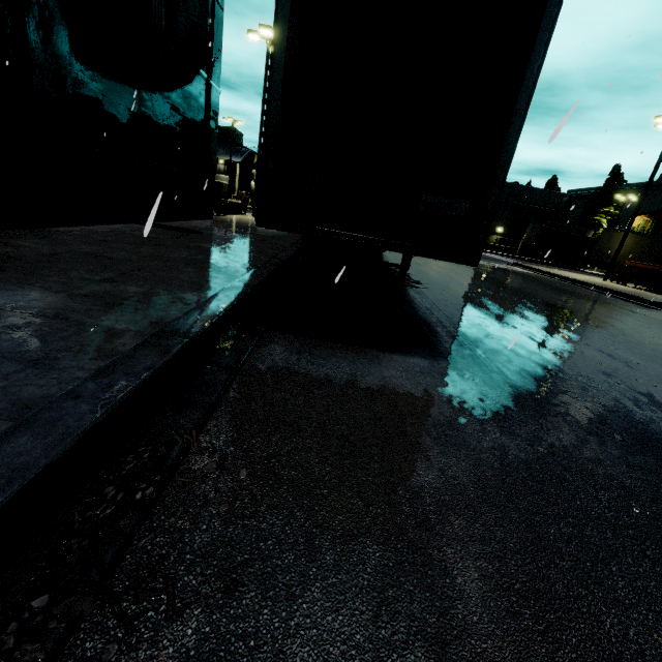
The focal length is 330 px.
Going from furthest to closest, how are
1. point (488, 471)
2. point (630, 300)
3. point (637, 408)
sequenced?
1. point (630, 300)
2. point (637, 408)
3. point (488, 471)

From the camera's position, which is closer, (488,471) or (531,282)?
(488,471)

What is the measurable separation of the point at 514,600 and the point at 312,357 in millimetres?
2500

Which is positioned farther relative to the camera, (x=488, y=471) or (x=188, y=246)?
(x=188, y=246)

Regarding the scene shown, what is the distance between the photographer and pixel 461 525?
6.04 feet

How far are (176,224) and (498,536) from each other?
37.0 feet

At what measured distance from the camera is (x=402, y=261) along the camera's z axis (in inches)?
283

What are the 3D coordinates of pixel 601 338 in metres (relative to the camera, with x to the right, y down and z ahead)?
(5.68, 0.16, 6.95)

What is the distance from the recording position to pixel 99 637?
1.14 meters

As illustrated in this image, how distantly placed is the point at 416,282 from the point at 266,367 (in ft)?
24.2

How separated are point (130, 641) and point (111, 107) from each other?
33.6 feet

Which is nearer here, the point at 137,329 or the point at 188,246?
the point at 137,329

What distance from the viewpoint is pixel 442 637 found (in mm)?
1317

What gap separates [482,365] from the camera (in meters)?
4.24

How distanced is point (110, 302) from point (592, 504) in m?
4.35

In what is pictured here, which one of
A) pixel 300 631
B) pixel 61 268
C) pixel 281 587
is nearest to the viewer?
pixel 300 631

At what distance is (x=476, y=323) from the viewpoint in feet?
20.7

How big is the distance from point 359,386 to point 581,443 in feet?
6.52

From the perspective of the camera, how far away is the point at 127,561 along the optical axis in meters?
1.38

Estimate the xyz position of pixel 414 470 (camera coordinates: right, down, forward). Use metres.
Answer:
(0.55, 0.92, 2.20)

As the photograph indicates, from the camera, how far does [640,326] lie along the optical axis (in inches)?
368

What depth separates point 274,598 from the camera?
1345 millimetres

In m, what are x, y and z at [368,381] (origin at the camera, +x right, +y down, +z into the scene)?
(0.37, 0.50, 3.29)
